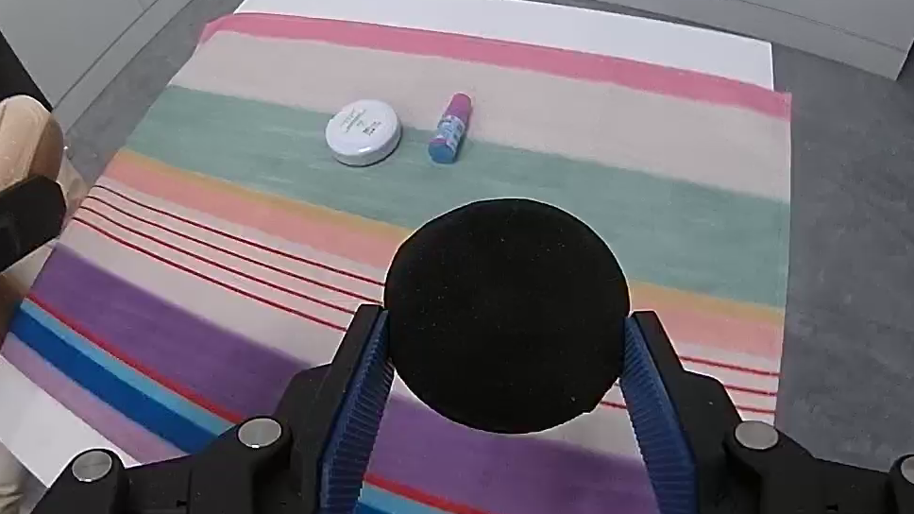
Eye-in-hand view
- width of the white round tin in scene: 5.6 centimeters
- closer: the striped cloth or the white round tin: The striped cloth
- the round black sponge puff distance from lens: 11.5 centimeters
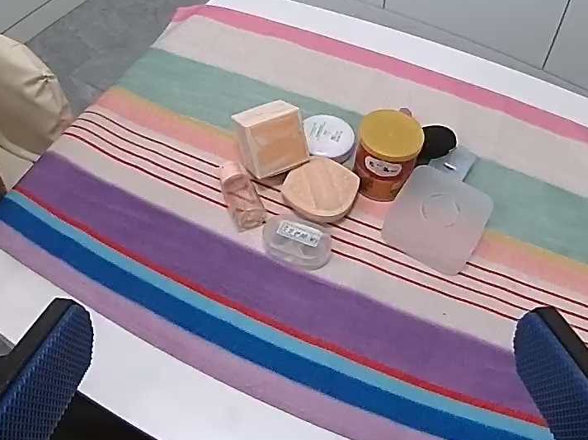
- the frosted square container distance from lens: 40.9 centimeters
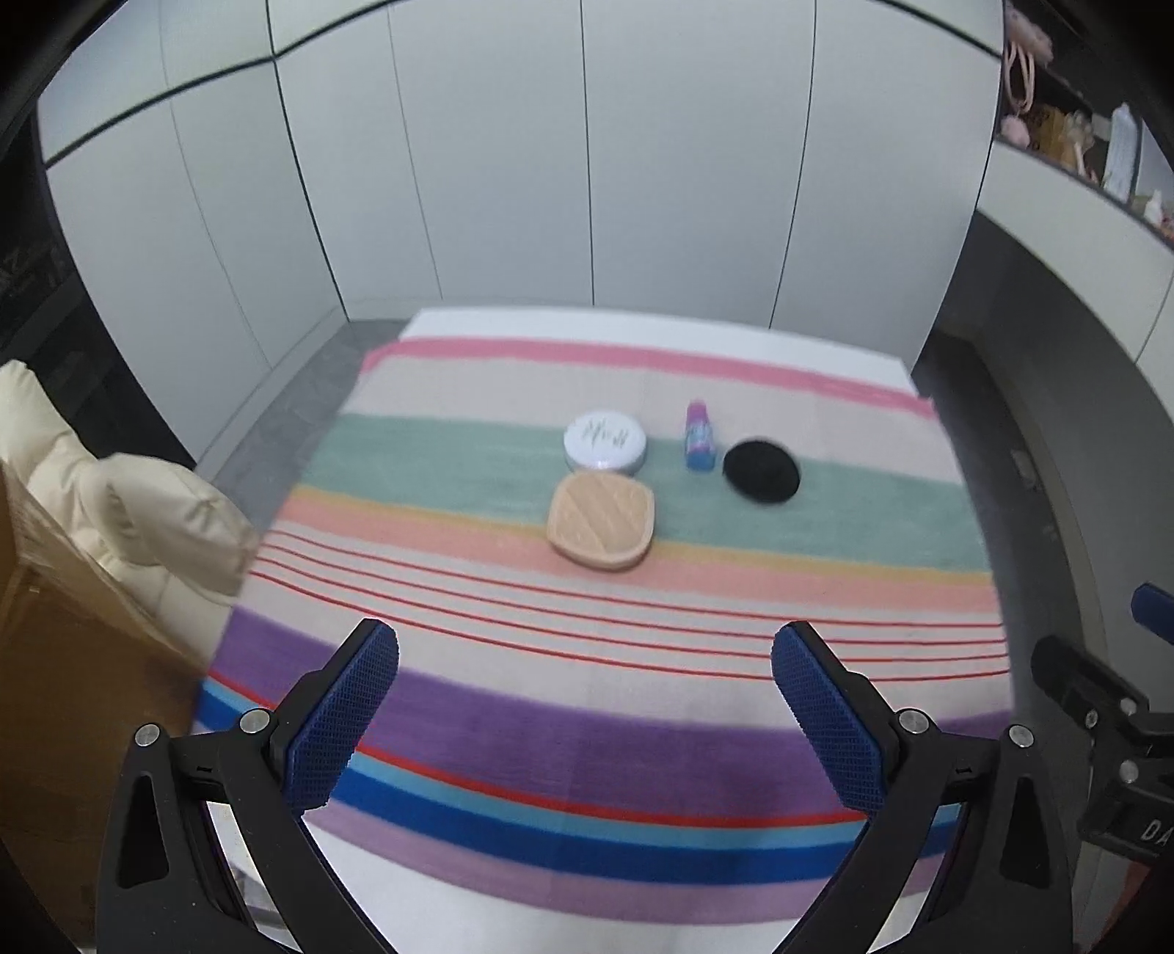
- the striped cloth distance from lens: 21.6 centimeters
